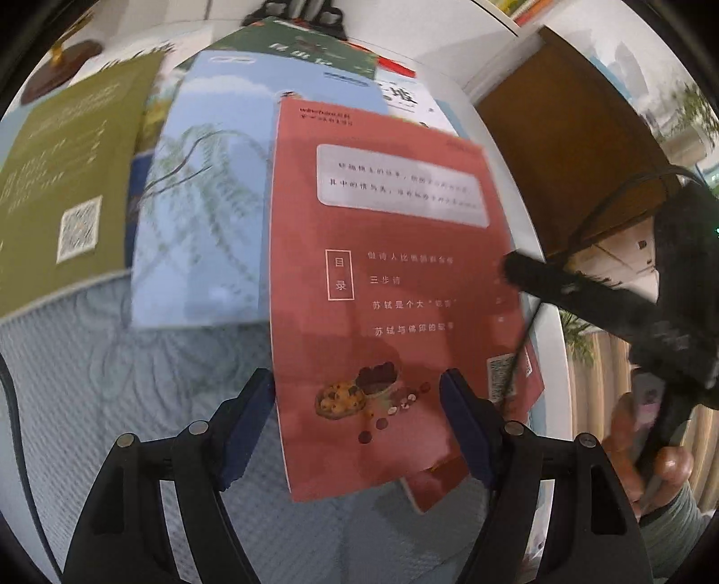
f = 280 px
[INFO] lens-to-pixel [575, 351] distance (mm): 1212
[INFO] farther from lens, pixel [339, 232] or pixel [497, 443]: pixel [339, 232]
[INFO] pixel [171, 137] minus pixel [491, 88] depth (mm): -276
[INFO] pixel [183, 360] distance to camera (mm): 103
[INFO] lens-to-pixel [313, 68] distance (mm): 162
